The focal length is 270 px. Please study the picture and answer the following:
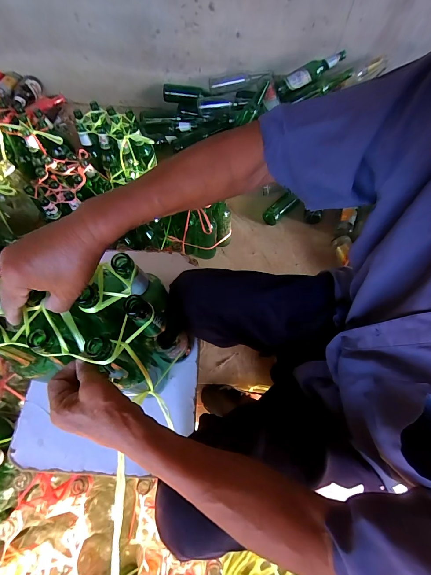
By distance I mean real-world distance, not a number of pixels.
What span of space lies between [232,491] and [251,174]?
34.6 centimetres

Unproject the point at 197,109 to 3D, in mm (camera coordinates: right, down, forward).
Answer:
(-78, -774, 1190)

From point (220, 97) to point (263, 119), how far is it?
1.081m

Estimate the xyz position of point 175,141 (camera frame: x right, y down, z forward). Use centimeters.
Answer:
(-17.1, -61.6, 115.7)

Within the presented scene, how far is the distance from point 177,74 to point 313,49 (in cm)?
56.3

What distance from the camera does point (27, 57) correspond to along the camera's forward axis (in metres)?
1.154

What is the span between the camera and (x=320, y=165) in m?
0.265

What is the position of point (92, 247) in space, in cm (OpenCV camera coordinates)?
(-12.8, -4.2, 28.3)

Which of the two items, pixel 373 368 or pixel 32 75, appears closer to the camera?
pixel 373 368

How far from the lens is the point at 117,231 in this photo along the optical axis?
0.290m

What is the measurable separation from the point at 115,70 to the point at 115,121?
49.5cm

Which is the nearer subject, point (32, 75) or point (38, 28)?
point (38, 28)

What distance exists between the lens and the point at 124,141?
88.7cm

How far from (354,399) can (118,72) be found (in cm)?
149.6

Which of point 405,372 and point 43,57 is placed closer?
point 405,372

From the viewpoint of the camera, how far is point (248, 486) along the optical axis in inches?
11.32

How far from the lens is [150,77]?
1.210 m

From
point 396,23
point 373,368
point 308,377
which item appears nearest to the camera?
point 373,368

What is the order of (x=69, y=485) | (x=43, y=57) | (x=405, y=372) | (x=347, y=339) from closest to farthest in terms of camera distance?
(x=405, y=372) < (x=347, y=339) < (x=69, y=485) < (x=43, y=57)

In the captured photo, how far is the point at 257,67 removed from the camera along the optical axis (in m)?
1.128

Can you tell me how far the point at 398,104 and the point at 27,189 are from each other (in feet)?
2.885

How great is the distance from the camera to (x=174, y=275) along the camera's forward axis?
633 millimetres

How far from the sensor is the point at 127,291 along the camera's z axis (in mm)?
361
